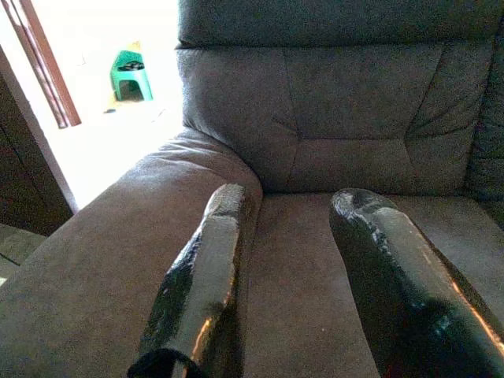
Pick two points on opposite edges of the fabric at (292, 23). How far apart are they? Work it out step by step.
True size ≈ 63.7 cm
Opposite edges: (179, 23), (497, 23)
Size in pixels = 497 - 179 = 318 px
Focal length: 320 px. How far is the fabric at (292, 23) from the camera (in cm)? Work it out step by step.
Depth = focal length · true size / size in pixels = 320 · 63.7 / 318 = 64.1 cm
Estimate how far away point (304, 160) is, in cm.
70.2
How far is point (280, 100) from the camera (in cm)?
67.8
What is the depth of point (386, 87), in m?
0.650
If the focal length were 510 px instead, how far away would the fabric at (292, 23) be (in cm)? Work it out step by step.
Depth = focal length · true size / size in pixels = 510 · 63.7 / 318 = 102.2 cm
